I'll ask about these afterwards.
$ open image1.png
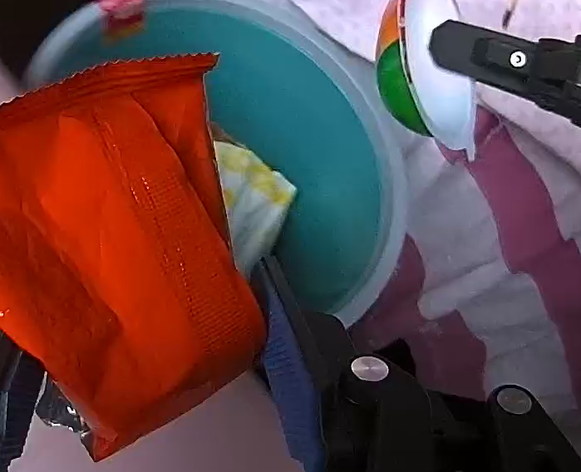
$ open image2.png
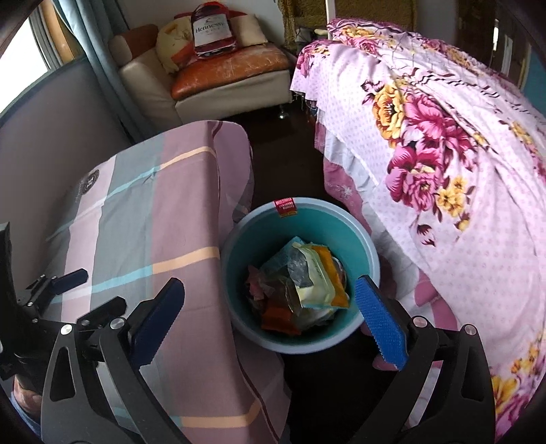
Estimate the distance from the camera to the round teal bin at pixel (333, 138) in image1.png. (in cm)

36.6 cm

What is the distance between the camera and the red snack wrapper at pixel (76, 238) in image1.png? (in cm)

8.4 cm

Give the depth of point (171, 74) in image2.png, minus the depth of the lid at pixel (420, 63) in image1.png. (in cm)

80.8 cm

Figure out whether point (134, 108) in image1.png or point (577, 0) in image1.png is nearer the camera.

Point (134, 108) in image1.png

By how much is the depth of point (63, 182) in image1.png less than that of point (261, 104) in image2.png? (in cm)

96.0 cm

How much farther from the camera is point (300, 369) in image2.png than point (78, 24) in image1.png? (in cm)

19.6 cm

